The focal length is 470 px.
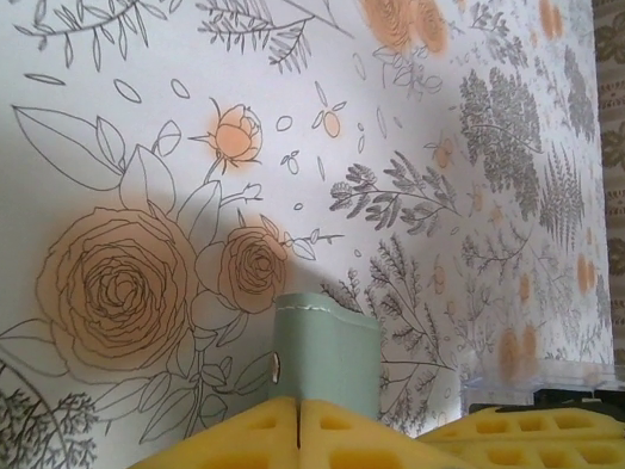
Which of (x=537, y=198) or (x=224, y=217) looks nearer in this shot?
(x=224, y=217)

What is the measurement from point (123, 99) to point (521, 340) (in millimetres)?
294

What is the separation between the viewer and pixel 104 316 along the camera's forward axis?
0.10 metres

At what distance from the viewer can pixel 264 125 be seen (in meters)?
0.15

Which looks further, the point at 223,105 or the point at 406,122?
the point at 406,122

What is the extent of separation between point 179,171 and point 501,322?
0.24 meters

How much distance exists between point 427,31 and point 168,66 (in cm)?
16.2

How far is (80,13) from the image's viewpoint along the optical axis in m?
0.10

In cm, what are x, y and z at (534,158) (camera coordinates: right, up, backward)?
(16.9, 5.8, -36.4)

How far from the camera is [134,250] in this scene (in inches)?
4.30

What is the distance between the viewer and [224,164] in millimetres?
132

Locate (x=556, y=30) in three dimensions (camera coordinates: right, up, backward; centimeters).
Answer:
(22.5, 18.9, -44.5)

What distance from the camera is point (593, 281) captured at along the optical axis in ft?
1.62

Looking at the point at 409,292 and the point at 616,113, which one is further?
the point at 616,113

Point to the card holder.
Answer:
[327,346]

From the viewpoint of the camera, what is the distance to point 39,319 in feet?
0.30

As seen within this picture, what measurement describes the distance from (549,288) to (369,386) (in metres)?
0.28

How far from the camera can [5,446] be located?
0.279ft
